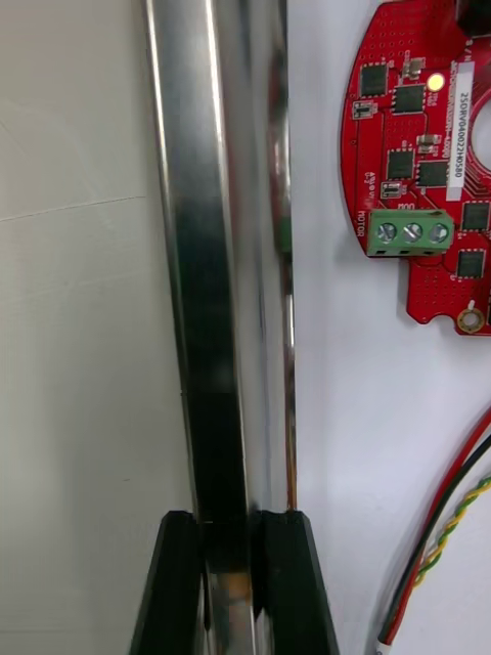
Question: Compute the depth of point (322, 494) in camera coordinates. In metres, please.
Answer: 0.114 metres

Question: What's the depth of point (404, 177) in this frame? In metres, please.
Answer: 0.090 metres

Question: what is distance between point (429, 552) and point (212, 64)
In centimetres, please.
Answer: 13.5 centimetres

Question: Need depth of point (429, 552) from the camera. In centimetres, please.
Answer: 11.8 centimetres

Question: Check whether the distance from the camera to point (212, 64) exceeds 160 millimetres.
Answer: no

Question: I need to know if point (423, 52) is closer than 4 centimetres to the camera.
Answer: no

